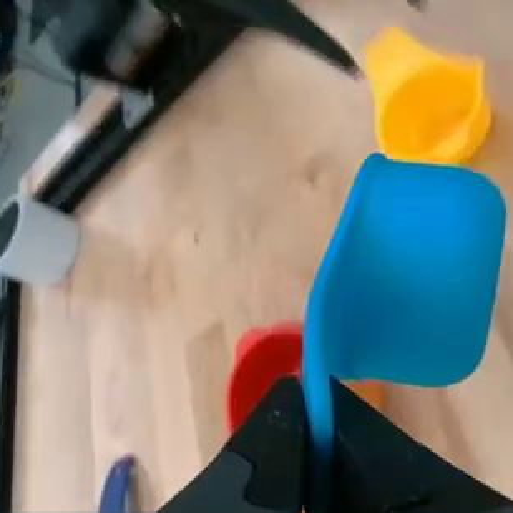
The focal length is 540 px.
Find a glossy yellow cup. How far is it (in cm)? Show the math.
Position in the image: (430, 100)
Edges: (372, 96), (487, 96)
Span in pixels = 487 - 372 = 115 px
Actual span ≈ 7.2 cm
Depth = focal length × actual span / span in pixels = 540 × 7.2 / 115 = 33.8 cm
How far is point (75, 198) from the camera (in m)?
0.677
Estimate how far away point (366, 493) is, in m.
0.066
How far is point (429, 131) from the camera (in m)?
0.335
